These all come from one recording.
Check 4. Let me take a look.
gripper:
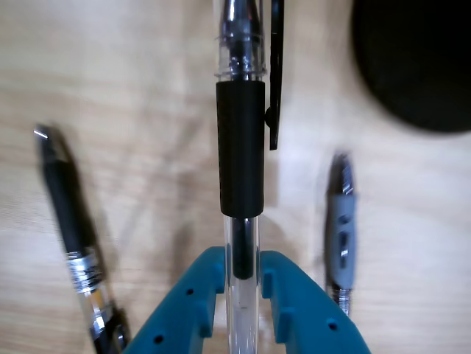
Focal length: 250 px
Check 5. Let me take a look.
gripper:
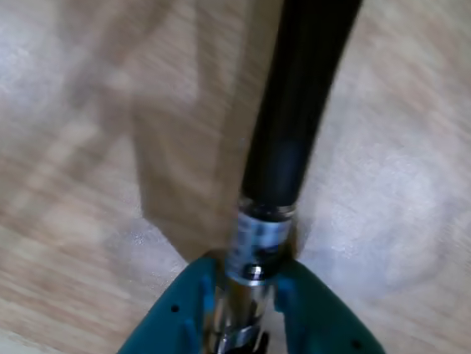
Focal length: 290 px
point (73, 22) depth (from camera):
11.2cm
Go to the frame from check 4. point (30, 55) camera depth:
14.1cm
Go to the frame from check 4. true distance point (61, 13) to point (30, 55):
2.9cm
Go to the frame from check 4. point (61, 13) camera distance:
13.6cm
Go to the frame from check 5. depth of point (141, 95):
12.2cm
